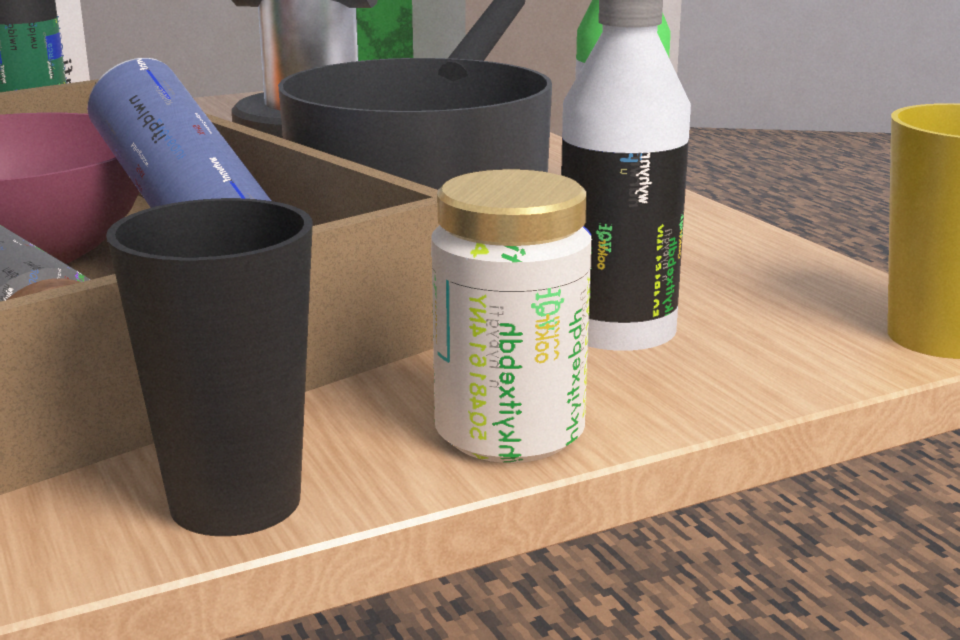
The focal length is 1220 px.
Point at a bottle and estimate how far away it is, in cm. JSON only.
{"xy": [630, 176], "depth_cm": 57.5}
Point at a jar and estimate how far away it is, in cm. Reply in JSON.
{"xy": [510, 313], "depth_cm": 47.1}
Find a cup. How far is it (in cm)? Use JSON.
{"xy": [220, 353], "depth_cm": 41.5}
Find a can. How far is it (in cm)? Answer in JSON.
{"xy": [165, 137], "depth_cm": 63.2}
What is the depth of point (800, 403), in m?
0.55
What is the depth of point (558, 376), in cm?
48.7
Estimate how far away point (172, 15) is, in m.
3.93
